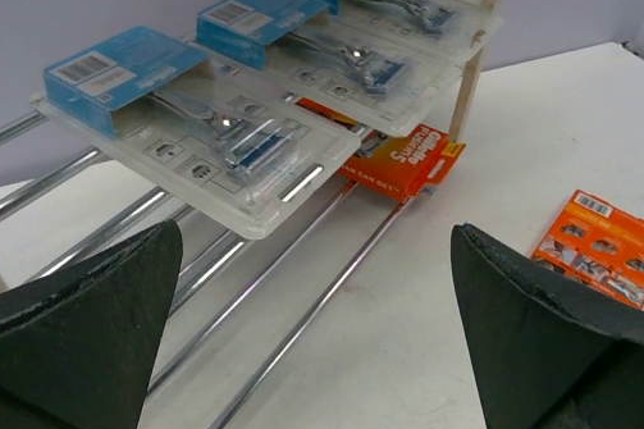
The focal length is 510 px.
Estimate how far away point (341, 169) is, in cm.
51.6
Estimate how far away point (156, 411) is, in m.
0.371
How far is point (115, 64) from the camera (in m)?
0.319
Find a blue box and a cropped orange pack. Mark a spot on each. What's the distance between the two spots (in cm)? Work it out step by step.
Blue box: pixel (108, 76), depth ≈ 30.9 cm
Cropped orange pack: pixel (403, 168), depth ≈ 50.2 cm
Offset across the image ≈ 21.6 cm
Depth offset = 50.2 − 30.9 = 19.3 cm
Total distance = √(offset across the image² + depth offset²) = √(21.6² + 19.3²) = 29.0 cm
